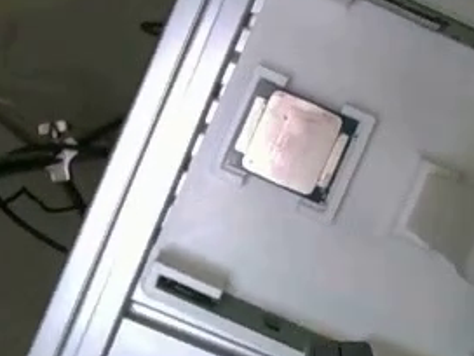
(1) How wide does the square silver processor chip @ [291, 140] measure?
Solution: 2.0 in
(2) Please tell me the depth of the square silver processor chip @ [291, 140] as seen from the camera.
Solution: 13.0 in
